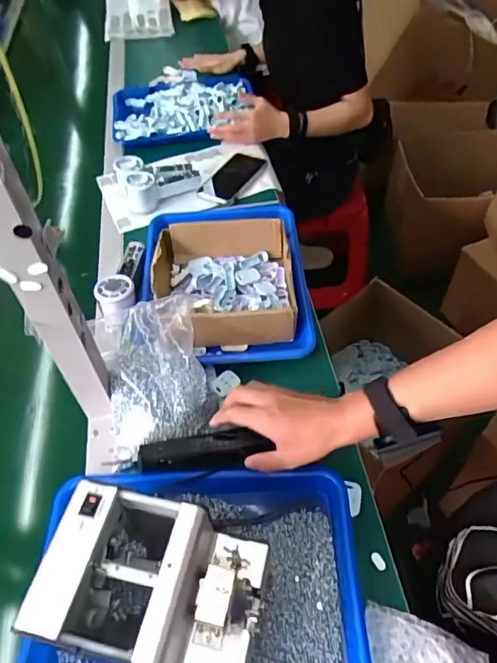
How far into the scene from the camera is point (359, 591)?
1.716ft

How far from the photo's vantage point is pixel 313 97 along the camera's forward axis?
1.65 meters

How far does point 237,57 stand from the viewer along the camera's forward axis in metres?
1.24

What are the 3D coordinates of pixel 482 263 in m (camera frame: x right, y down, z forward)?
(0.654, -0.189, 1.400)

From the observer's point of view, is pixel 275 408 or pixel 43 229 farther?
pixel 275 408

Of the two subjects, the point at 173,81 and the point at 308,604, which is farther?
the point at 173,81

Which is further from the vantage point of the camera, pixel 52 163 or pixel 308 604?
pixel 52 163

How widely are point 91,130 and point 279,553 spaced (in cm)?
161.9

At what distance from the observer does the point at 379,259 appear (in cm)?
170.4

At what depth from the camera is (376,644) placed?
1.613 ft

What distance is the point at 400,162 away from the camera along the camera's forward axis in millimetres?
1651

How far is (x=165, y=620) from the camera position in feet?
1.26

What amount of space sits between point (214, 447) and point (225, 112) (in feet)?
2.47

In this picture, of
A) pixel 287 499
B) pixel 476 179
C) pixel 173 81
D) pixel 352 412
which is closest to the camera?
pixel 352 412

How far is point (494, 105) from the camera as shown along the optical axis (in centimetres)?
192.6

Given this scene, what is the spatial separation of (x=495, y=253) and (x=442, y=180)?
60.7 cm

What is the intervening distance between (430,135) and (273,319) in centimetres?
148.6

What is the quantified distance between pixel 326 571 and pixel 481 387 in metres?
0.25

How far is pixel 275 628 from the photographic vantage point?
1.646 feet

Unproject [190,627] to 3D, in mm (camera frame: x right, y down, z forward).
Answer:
(-51, 259, 438)

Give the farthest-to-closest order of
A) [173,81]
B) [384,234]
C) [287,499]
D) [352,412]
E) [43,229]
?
[384,234]
[173,81]
[287,499]
[352,412]
[43,229]

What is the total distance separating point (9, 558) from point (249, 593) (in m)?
0.74

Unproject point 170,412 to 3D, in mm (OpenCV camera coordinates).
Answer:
(-93, 98, 603)
